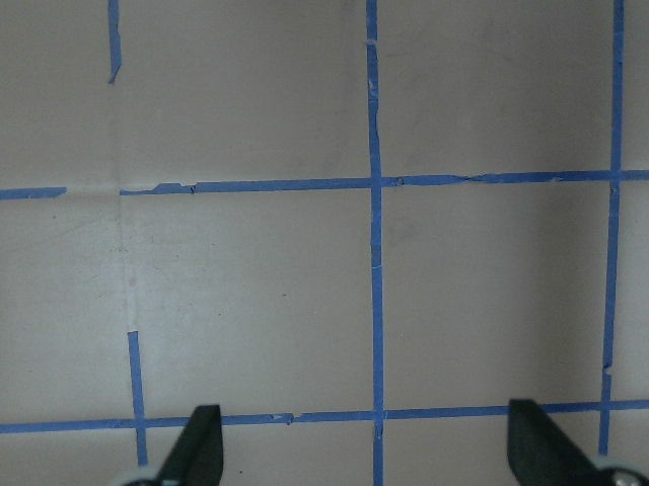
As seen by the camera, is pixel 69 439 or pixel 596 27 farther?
pixel 69 439

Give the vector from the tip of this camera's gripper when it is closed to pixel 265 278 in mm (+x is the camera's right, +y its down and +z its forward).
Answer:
(-73, -22, 312)

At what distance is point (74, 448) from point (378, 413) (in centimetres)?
31.8

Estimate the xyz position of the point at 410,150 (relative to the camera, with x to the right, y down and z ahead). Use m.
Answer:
(0.082, -0.091, 0.461)

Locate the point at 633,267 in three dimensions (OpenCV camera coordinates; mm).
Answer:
(311, 25, 477)

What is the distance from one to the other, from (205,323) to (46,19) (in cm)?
32.8

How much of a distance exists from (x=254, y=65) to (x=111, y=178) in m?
0.18

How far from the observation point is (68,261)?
46.7cm

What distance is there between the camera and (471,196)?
1.532ft

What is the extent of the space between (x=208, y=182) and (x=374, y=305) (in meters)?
0.20

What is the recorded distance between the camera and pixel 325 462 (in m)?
0.49

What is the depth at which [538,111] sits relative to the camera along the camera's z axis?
1.508ft

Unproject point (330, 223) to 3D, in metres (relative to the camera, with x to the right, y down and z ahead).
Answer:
(0.003, -0.020, 0.467)

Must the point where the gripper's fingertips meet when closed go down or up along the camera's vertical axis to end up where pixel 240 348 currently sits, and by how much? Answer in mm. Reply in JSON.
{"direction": "down", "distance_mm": 50}

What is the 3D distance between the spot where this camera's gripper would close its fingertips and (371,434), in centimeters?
36.2

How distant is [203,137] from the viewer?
45.6cm

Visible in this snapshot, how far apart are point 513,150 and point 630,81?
13.1cm

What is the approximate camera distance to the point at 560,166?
46.5 cm

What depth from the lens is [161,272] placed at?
47.0 centimetres

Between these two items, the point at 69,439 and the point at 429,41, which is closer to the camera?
the point at 429,41

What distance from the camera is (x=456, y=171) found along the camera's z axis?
1.523ft

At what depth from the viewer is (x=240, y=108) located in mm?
454

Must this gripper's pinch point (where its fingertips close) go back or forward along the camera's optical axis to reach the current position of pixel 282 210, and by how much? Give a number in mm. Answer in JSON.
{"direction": "forward", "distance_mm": 305}

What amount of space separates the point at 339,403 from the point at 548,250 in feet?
0.86
